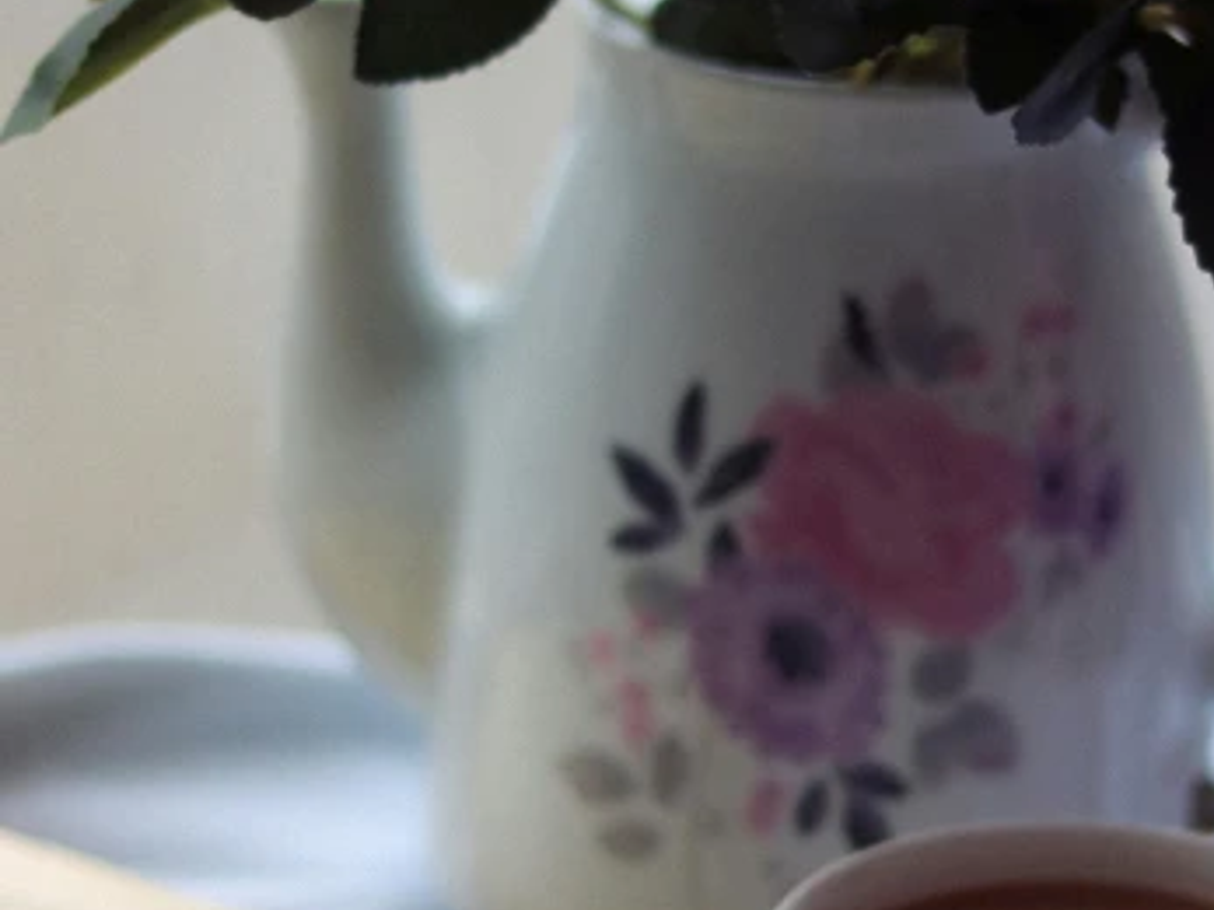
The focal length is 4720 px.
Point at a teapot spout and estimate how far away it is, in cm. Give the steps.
Pixel: (372, 372)
Opposite edges: (337, 1), (393, 687)
Span in pixels = sqrt((393 - 337)**2 + (687 - 1)**2) = 688 px
Real span ~ 11.9 cm
Distance = focal length * real span / span in pixels = 4720 * 11.9 / 688 = 81.6 cm
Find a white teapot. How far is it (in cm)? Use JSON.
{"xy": [778, 498], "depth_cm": 75.6}
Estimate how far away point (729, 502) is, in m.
0.76
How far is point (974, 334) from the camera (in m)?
0.76
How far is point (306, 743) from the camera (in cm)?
96.4
